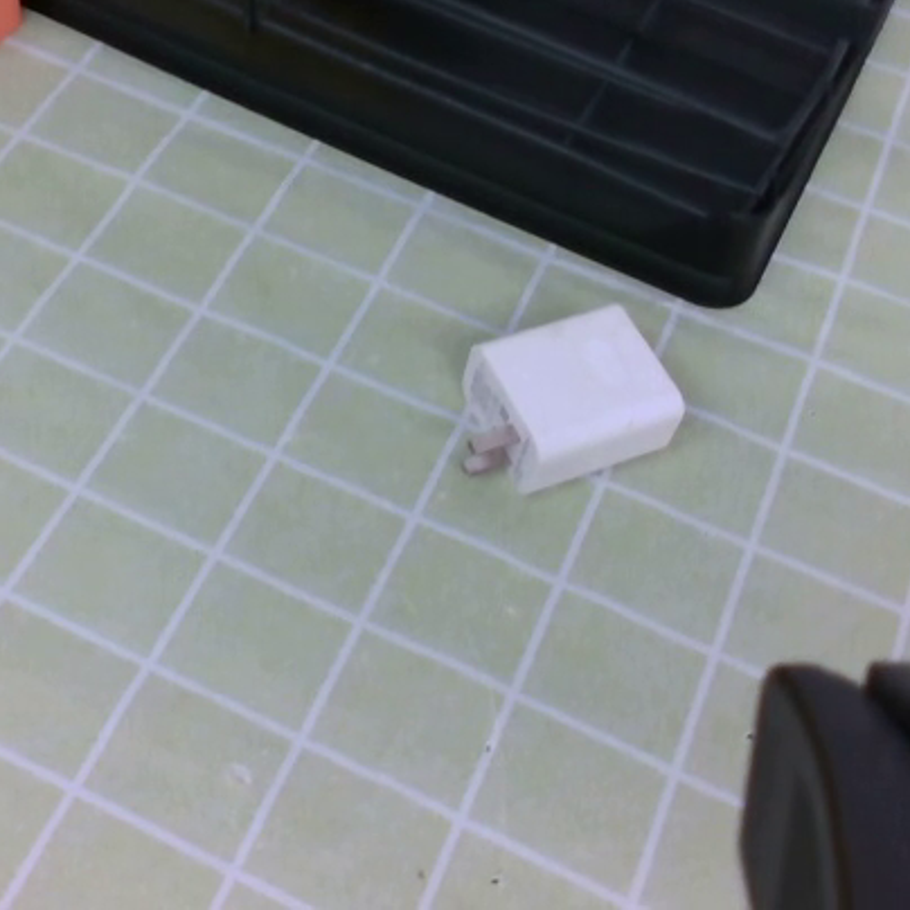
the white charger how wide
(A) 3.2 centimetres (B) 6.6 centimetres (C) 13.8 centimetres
(B)
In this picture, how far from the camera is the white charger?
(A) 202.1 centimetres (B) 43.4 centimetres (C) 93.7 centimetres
(B)
